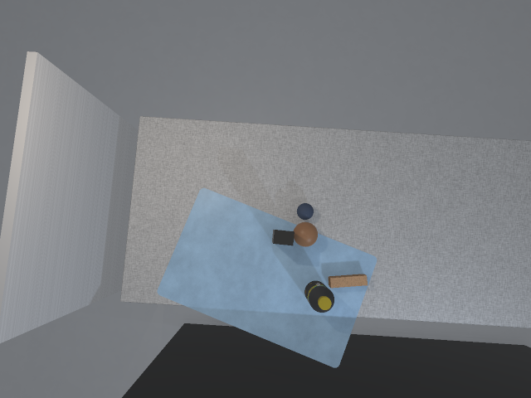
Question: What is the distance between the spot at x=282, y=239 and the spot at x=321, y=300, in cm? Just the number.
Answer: 16.9

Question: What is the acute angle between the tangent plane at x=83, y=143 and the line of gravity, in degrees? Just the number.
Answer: 0

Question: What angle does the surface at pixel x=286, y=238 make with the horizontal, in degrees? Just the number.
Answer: 0

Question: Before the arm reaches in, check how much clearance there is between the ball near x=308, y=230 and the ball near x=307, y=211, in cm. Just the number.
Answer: 0.7

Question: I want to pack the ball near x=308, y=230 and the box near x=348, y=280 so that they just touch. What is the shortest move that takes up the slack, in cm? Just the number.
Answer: 10.0

